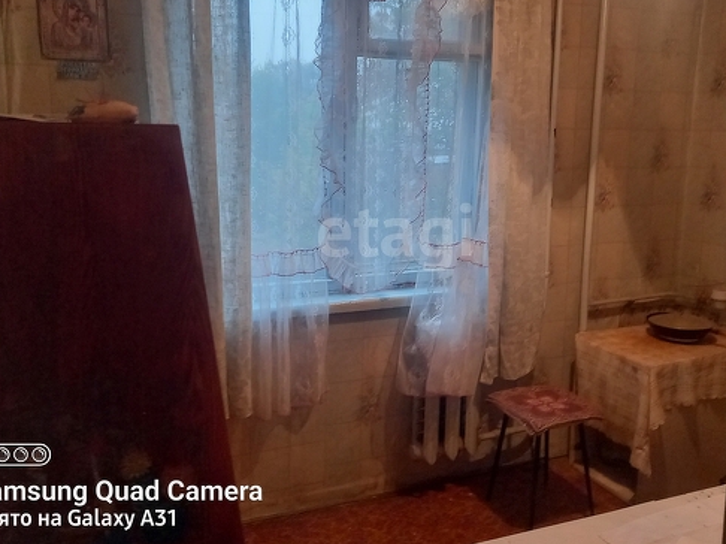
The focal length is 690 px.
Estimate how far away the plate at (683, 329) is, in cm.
313.3
